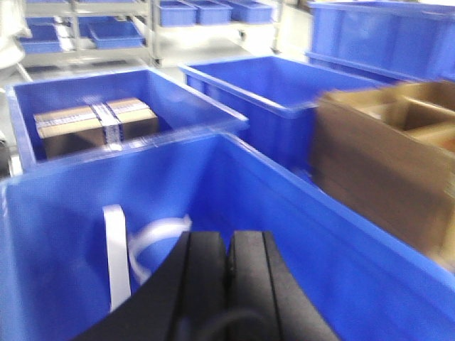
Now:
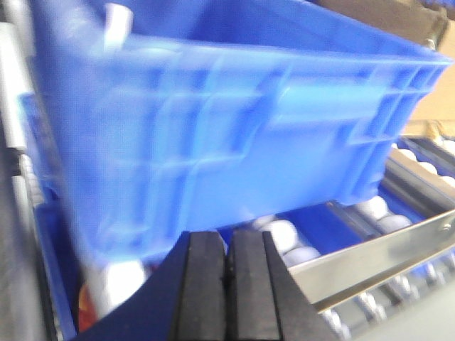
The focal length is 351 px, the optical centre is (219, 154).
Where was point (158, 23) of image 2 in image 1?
[161, 205]
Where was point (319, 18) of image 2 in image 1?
[329, 217]
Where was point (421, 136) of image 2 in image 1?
out of view
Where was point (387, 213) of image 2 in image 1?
out of view
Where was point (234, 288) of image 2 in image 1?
on the gripper
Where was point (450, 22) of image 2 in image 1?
out of view
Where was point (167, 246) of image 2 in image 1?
out of view
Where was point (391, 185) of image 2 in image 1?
out of view
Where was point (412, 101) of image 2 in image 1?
out of view
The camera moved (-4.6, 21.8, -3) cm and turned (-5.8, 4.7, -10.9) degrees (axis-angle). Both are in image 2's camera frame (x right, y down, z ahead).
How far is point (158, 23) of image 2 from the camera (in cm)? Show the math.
Match in image 1: (161, 205)
Lens distortion: small
Corrected for the turn = (161, 205) rotated by (5.8, -4.7, 10.9) degrees = (126, 155)
Disparity in y = 155 - 23 = 132 px
Pixels from centre = 155 - 154 = 1 px
Depth = (focal length · move down - pixels from centre · move ahead) / disparity = (351 · 21.8 - 1 · (-3)) / 132 = (7651.8 - (-3)) / 132 = 7654.8 / 132 = 58.0 cm
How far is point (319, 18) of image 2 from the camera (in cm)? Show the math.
Match in image 1: (329, 217)
Lens distortion: small
Corrected for the turn = (329, 217) rotated by (5.8, -4.7, 10.9) degrees = (287, 196)
Disparity in y = 196 - 18 = 178 px
Pixels from centre = 196 - 154 = 42 px
Depth = (focal length · move down - pixels from centre · move ahead) / disparity = (351 · 21.8 - 42 · (-3)) / 178 = (7651.8 - (-126)) / 178 = 7777.8 / 178 = 43.7 cm
